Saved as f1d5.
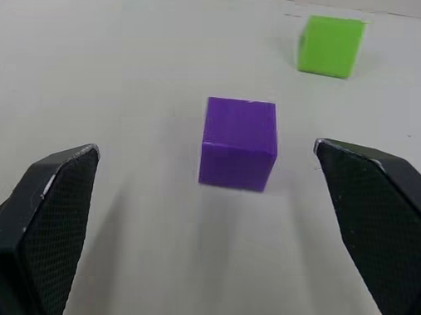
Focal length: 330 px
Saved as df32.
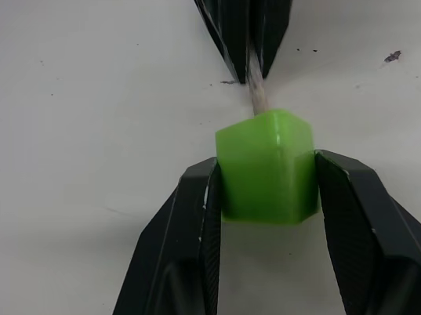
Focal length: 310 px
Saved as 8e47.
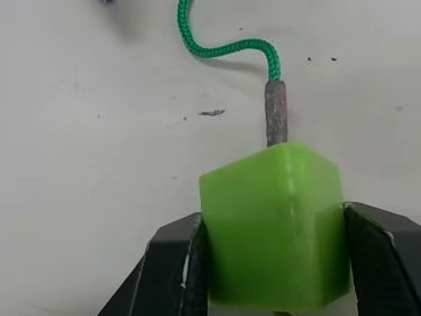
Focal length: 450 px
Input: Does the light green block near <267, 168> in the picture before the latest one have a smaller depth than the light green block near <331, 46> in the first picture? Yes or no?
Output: Yes
